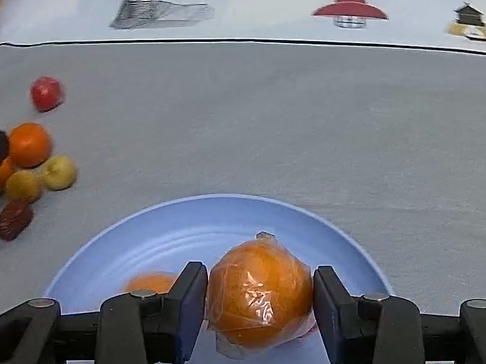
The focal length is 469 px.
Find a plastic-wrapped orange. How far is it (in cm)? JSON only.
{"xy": [258, 295], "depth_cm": 13.6}
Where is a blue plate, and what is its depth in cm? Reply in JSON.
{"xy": [346, 246], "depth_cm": 26.4}
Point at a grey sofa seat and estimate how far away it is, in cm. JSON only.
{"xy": [452, 153], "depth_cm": 33.9}
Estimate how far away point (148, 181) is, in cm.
34.5
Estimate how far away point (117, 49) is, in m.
0.485
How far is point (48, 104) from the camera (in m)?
0.411
